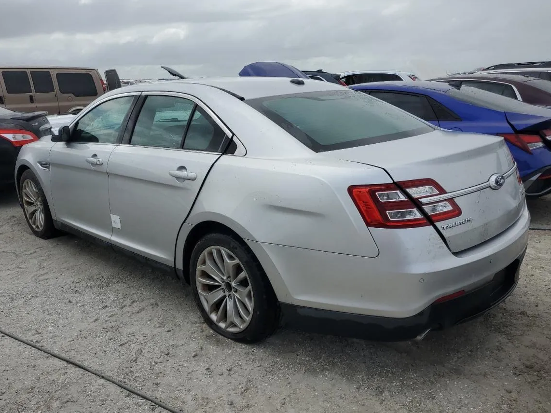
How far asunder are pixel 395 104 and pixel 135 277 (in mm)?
3430

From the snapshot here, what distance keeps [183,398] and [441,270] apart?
1.41 meters

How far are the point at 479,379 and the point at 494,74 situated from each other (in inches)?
292

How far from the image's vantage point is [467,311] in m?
2.58

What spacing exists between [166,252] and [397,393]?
1.66 m

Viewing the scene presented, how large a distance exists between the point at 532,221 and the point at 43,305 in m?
4.57

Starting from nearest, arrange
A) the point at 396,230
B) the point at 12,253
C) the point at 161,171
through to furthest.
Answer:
the point at 396,230 < the point at 161,171 < the point at 12,253

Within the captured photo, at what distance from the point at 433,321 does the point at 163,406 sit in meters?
1.36

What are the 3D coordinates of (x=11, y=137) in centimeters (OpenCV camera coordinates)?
(-330, -86, 656)

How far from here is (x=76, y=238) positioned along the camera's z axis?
5.19m

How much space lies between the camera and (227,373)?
2.86m

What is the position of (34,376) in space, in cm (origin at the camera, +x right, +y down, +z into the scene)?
(-132, 93, 288)

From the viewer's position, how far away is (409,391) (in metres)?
2.63

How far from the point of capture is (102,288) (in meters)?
4.01

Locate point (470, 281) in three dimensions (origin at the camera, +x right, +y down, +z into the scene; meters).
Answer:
(0.92, 0.35, 2.50)

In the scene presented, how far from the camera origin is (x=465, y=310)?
2558mm

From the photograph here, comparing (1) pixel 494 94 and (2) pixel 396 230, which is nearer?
(2) pixel 396 230

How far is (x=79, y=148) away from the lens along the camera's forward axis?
13.8ft

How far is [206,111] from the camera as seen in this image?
3.21 metres

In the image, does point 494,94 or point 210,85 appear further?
point 494,94

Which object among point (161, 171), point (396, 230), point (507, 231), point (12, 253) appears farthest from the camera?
point (12, 253)

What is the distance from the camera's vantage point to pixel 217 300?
124 inches

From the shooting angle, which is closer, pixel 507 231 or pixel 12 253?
pixel 507 231
